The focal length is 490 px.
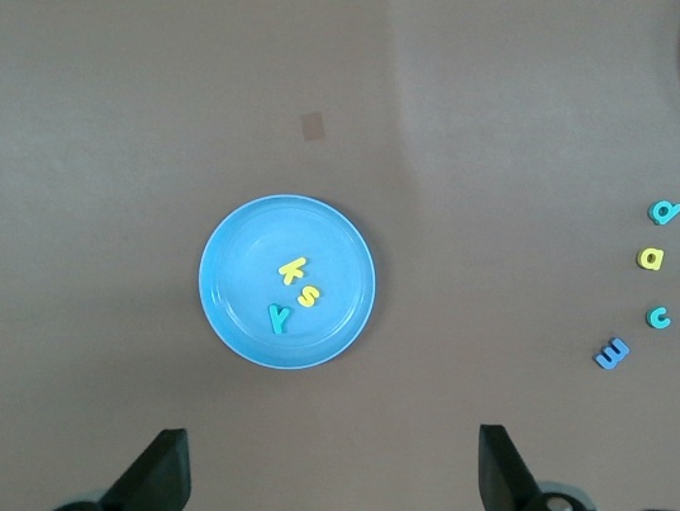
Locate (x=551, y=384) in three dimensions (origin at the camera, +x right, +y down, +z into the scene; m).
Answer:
(0.255, 0.156, 0.577)

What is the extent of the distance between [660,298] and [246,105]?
53.3cm

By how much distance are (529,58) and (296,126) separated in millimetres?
273

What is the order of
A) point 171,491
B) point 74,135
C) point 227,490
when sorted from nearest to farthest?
point 171,491, point 74,135, point 227,490

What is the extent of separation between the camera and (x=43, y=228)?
58.7 cm

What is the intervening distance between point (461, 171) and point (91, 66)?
43.4 centimetres

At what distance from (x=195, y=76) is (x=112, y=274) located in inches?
9.79

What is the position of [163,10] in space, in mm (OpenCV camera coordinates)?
(-195, -272, 551)

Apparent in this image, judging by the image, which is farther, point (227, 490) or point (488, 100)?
point (227, 490)

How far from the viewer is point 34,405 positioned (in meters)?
0.614

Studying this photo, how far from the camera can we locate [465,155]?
0.552m

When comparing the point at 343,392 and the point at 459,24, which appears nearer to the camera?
the point at 459,24

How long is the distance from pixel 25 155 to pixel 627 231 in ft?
2.299

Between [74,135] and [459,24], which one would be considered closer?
[459,24]

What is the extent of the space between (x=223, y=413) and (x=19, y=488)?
0.273m

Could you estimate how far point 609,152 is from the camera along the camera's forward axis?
54.2 centimetres

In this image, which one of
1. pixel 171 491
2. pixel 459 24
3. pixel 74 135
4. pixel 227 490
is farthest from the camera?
pixel 227 490

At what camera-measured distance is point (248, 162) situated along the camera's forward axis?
565mm

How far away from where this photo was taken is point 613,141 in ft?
1.774

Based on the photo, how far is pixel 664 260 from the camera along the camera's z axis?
553 mm

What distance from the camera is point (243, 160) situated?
0.565 m

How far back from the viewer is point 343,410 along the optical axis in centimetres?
59.4

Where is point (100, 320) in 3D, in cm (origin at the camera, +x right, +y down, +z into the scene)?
(-28.3, 7.7, 59.7)
